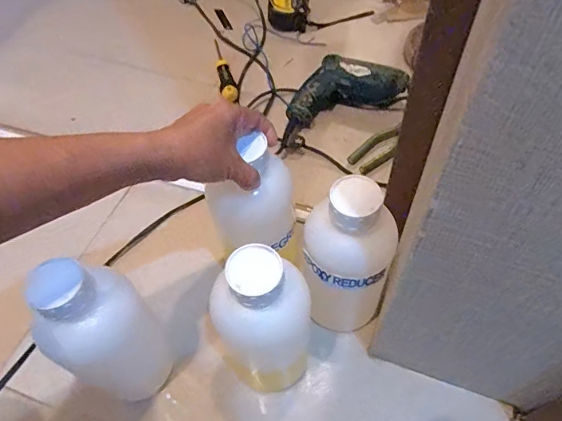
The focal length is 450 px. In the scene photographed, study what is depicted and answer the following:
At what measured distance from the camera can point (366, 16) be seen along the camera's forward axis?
1.009 metres

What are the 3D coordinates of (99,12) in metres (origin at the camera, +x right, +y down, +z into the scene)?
(-0.426, -0.467, 1.061)

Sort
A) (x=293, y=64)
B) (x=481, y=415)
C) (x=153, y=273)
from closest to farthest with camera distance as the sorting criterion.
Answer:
(x=481, y=415) < (x=153, y=273) < (x=293, y=64)

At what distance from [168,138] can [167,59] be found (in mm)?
708

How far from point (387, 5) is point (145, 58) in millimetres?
560

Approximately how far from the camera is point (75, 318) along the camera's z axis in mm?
382

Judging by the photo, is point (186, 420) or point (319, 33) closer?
point (186, 420)

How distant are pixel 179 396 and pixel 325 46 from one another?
0.748 m

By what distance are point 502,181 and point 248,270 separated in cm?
20.2

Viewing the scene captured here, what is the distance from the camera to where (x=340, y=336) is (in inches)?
21.89

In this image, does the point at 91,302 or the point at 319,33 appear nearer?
the point at 91,302

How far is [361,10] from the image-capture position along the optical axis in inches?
40.14

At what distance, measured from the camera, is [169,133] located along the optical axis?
0.351m

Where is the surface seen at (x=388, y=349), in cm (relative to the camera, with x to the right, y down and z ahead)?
(12.5, 16.1, 51.8)

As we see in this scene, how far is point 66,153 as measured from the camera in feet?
1.009

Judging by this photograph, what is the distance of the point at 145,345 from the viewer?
56.4 centimetres

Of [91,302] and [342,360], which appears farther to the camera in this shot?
[342,360]

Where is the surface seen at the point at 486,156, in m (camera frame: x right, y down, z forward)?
(0.110, -0.029, 0.239)

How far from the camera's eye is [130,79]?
37.67 inches

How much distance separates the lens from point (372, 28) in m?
0.999

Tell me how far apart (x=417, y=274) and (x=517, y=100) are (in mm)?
182

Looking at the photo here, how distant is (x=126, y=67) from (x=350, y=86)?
476 millimetres

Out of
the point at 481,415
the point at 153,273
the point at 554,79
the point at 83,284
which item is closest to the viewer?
the point at 554,79
